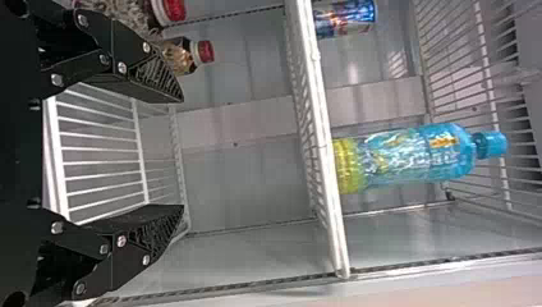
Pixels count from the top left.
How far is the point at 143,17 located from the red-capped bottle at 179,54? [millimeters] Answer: around 125mm
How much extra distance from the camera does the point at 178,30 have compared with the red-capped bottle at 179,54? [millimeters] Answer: around 165mm
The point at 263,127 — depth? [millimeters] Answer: around 613mm
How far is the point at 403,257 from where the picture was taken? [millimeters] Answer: around 329mm
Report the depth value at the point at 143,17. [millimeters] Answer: around 340mm
